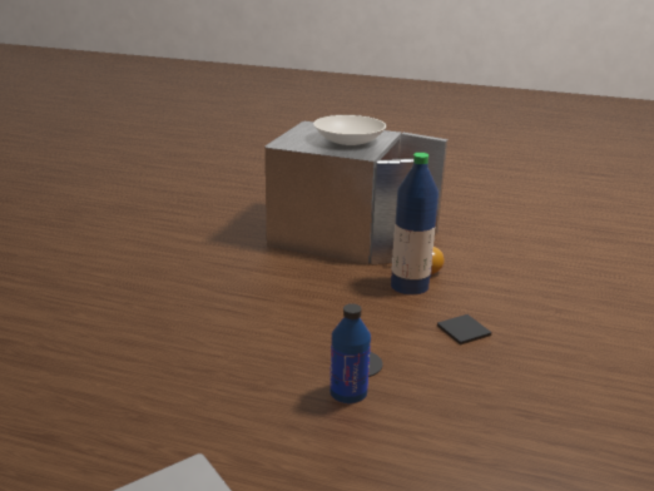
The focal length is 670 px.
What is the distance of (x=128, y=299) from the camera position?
4.750 feet

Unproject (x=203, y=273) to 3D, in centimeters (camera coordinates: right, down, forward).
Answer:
(-28.7, 6.6, 156.5)

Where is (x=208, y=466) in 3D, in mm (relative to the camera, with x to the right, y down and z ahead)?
(-175, 327, 987)

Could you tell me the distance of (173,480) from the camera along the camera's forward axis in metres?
0.961

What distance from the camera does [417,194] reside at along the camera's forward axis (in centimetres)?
139.6

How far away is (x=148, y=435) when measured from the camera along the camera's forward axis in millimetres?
1063

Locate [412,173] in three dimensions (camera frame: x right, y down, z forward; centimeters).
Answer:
(18.0, -15.1, 140.5)

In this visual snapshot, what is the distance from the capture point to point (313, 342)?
4.308ft

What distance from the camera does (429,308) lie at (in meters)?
1.441

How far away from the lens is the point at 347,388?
113.1 cm

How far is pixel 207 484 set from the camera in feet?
3.134

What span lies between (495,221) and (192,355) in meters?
1.002

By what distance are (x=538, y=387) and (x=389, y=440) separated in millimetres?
315

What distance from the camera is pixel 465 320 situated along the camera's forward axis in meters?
1.385

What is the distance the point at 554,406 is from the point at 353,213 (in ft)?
2.140
